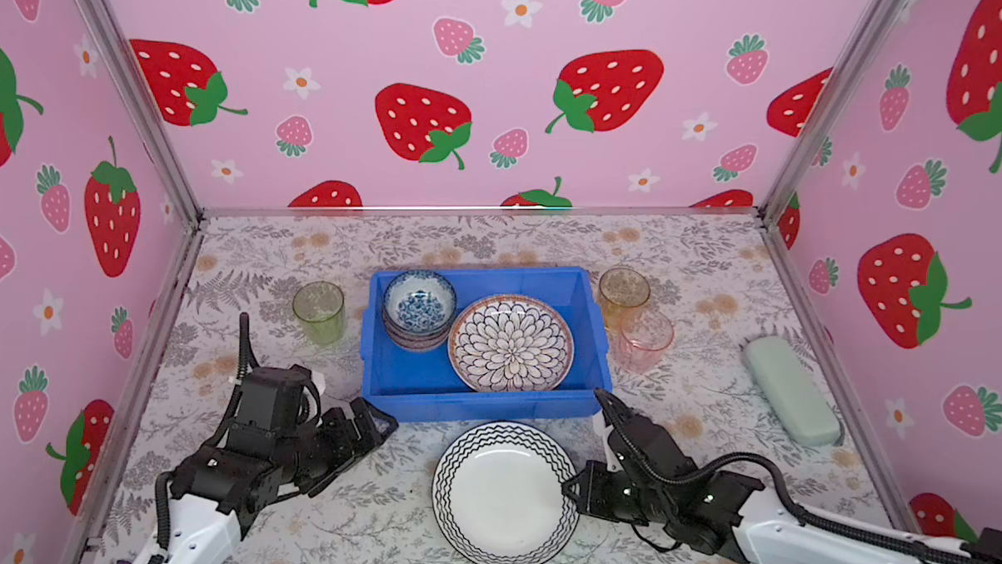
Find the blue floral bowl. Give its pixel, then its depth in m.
(419, 301), 1.008 m
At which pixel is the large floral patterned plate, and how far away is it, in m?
(501, 344), 1.027 m
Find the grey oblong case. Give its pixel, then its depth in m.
(774, 363), 0.982 m
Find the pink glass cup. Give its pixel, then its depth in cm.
(645, 338), 103.6 cm
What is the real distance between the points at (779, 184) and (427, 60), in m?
0.75
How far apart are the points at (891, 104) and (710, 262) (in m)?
0.38
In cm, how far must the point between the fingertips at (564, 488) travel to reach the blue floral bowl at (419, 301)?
36.4
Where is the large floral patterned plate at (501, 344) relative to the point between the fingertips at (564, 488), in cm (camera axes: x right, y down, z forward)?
-7.4, -18.3, 16.9
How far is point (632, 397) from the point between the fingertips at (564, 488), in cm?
20.8
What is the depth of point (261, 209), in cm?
127.2
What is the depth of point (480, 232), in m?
1.22
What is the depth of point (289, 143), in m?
1.16
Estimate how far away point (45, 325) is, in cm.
83.2
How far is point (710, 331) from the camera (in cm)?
106.5
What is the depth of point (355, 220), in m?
1.24
